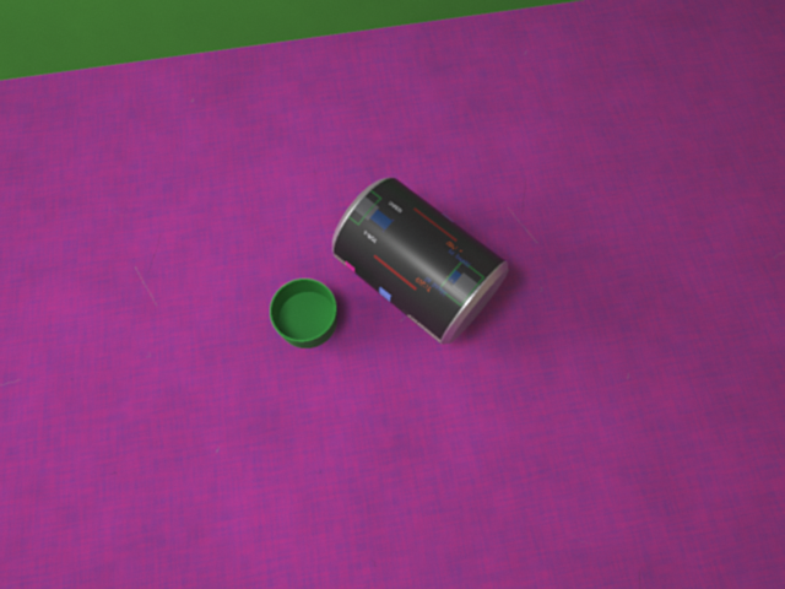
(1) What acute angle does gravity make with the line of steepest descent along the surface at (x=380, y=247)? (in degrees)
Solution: 56 deg
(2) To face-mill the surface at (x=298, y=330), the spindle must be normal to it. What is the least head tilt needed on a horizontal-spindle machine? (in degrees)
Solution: 90 deg
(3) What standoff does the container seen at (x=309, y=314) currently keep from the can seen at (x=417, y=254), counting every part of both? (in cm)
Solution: 2.1 centimetres
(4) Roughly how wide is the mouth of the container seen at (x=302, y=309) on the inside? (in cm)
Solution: 4.6 centimetres
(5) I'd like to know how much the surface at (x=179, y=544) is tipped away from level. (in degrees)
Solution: 0 deg
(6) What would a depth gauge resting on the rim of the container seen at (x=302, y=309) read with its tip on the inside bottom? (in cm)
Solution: 2.3 centimetres
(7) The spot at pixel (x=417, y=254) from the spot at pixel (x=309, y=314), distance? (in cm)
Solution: 10.8 centimetres
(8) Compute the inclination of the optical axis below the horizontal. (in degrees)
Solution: 70 deg
